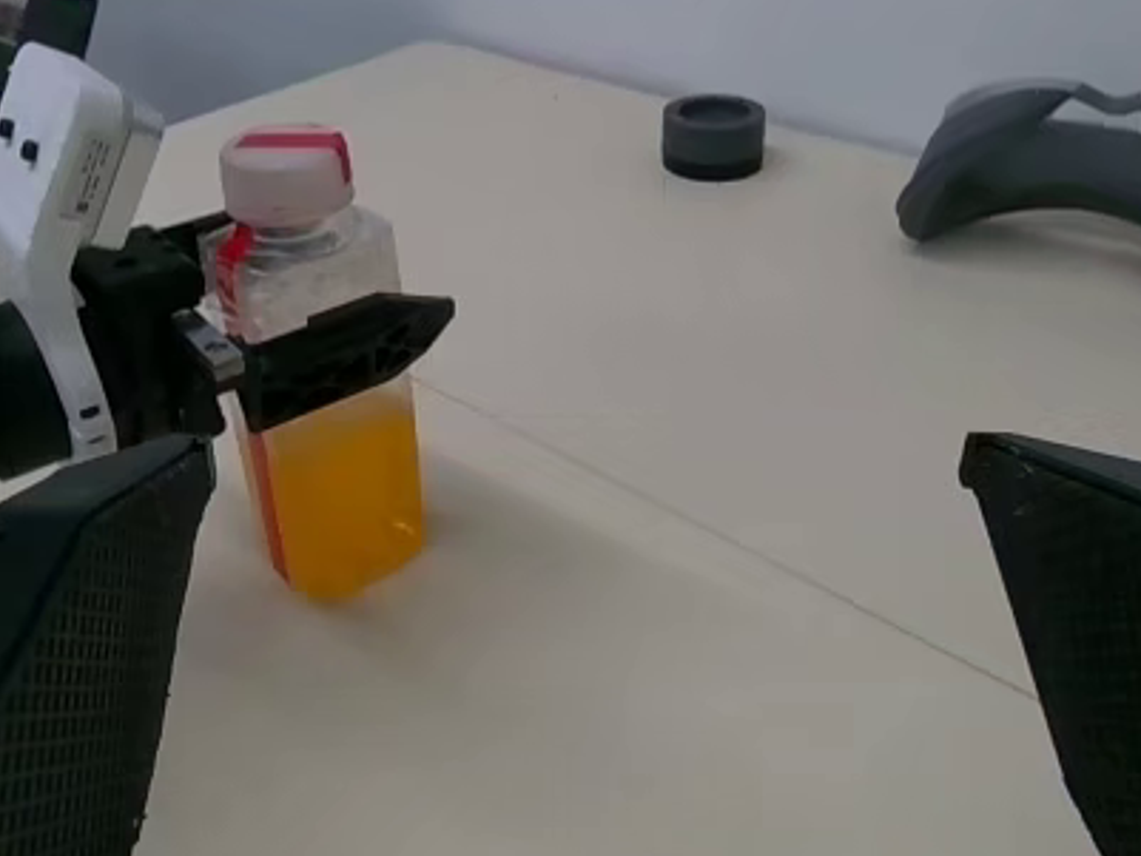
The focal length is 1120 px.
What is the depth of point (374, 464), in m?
0.379
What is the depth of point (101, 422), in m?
0.301
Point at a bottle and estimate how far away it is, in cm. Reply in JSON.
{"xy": [334, 476], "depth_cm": 37.0}
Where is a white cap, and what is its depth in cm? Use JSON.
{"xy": [283, 172], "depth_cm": 32.4}
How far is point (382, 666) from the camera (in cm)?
37.5
